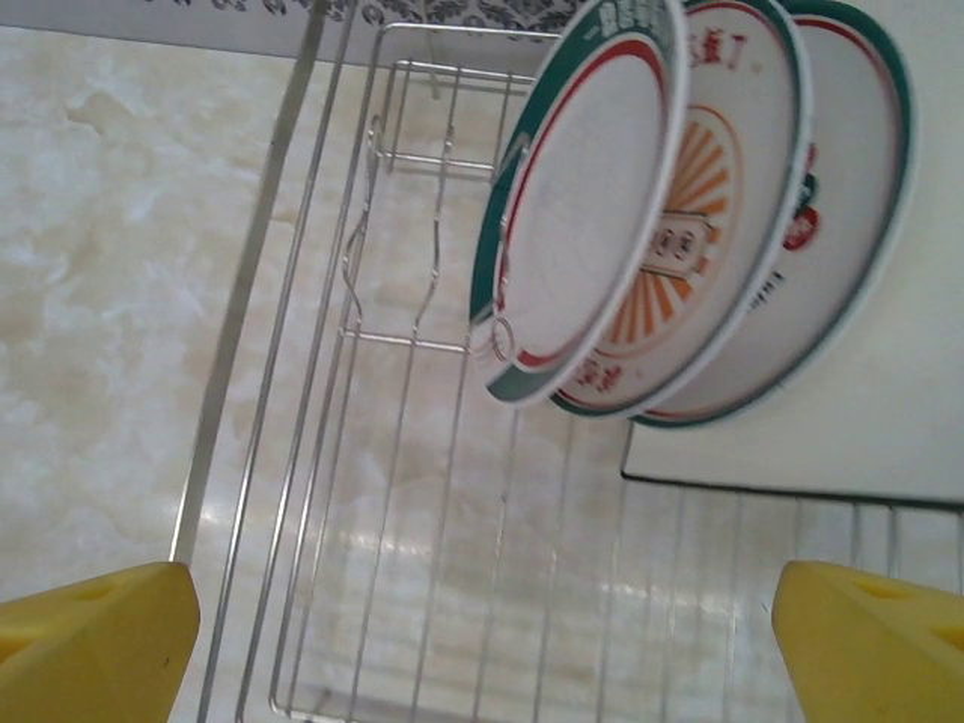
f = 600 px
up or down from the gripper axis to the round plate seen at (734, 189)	up
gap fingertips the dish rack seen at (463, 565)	240 mm
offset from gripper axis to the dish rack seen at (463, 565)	10 mm left, 165 mm down
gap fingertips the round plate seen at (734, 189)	182 mm
